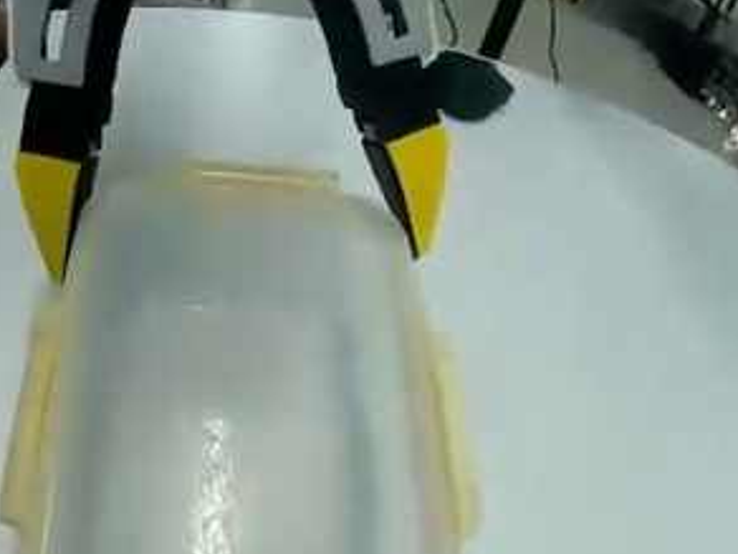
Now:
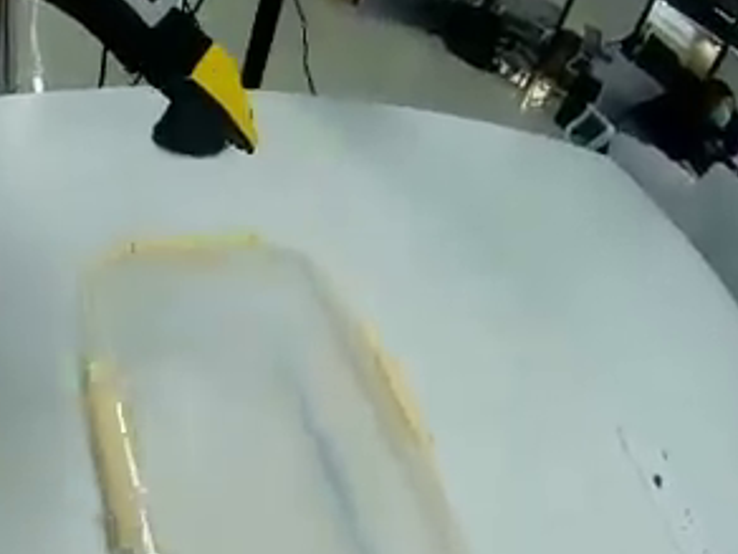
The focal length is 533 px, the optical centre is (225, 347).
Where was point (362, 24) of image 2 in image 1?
[582, 23]
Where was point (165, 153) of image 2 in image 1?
hidden
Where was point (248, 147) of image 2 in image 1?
moved
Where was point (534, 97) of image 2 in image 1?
[735, 139]
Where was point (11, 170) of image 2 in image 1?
[254, 96]
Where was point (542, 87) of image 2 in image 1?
out of view
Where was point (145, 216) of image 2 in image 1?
hidden
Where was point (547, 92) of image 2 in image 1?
out of view
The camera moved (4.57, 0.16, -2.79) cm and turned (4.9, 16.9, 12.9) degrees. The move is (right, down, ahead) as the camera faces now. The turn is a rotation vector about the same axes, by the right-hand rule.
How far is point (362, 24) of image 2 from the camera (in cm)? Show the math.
In image 1: (582, 23)
Lens distortion: too large to triangulate
Estimated depth ≈ 345.3 cm
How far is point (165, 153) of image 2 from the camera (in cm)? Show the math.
In image 1: hidden, so can't triangulate
Estimated depth ≈ 40.6 cm
